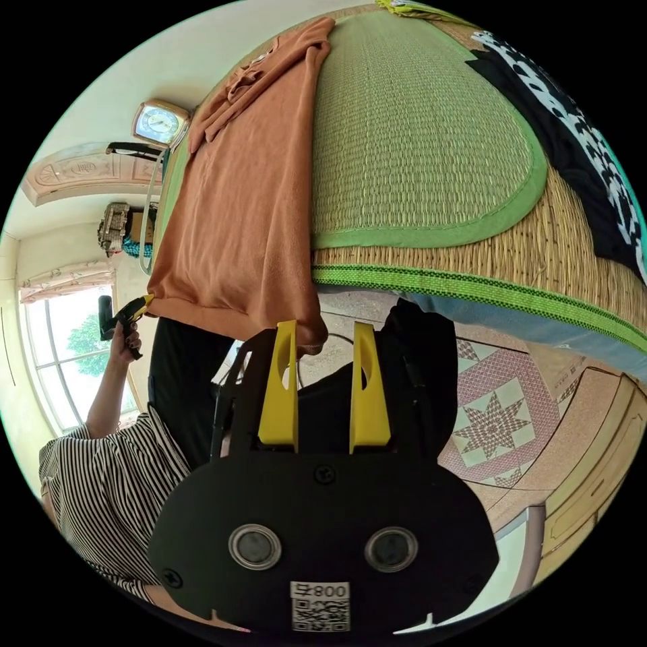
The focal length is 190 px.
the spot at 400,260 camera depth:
11.3cm.
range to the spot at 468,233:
8.5cm.
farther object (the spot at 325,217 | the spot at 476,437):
The spot at 476,437.
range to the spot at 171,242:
40.9cm.
